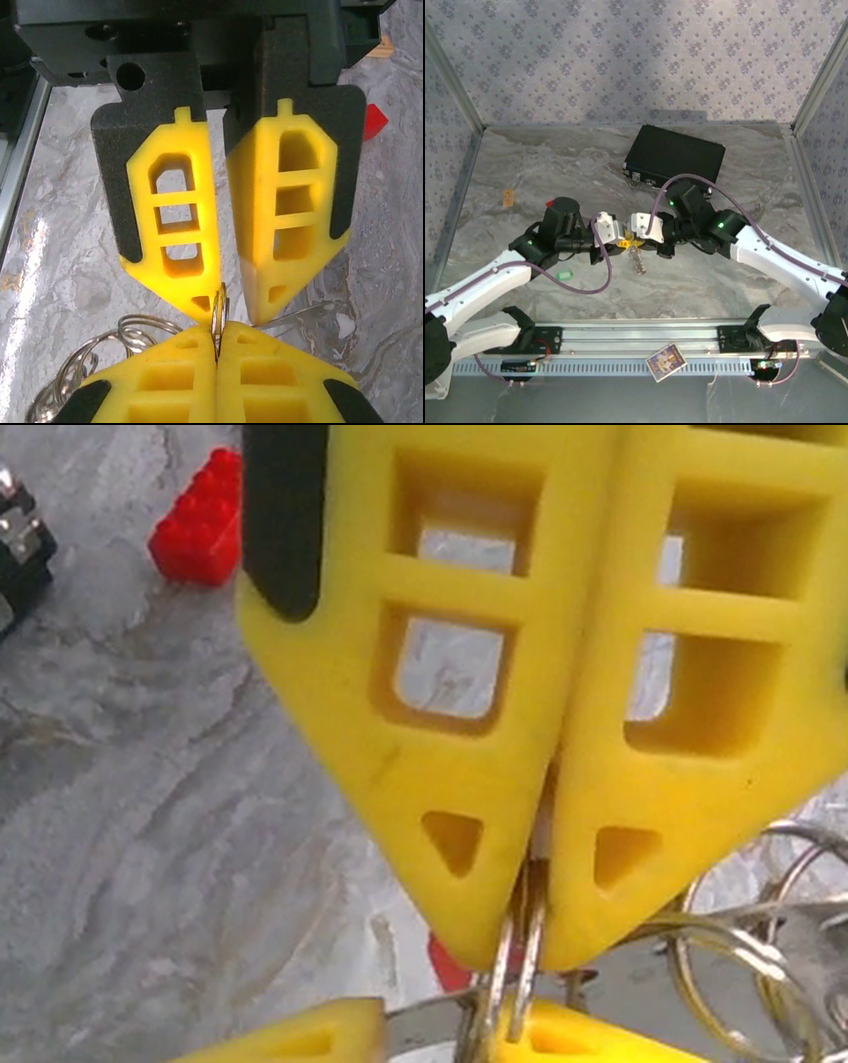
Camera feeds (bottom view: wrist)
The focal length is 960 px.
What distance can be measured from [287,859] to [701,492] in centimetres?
27.1

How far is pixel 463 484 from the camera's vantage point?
7.0 centimetres

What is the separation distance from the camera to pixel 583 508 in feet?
0.211

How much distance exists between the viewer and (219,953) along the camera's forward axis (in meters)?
0.306

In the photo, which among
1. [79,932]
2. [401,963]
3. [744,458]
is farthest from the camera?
[79,932]

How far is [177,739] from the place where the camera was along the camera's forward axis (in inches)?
14.14

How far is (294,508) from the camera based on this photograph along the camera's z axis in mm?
66

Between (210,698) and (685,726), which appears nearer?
(685,726)

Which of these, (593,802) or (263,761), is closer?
(593,802)

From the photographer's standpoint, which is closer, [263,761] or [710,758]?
[710,758]

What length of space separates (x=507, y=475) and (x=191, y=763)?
0.301 m

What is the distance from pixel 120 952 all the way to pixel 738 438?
28.9 cm

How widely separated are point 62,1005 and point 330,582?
0.898ft

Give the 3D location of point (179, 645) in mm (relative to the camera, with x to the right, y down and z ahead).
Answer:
(-99, -40, 387)

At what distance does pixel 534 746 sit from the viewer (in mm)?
73

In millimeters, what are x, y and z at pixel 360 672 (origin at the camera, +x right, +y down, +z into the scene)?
(-5, -5, 71)

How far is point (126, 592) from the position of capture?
411 mm

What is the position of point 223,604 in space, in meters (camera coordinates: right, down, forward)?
(-0.084, -0.058, 0.398)

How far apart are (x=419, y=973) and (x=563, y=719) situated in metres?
0.232

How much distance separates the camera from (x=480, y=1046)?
0.085m

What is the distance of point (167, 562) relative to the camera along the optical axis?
40.3 centimetres

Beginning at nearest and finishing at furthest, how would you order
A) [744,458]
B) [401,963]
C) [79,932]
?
[744,458], [401,963], [79,932]

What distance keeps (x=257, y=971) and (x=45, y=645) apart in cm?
18.2
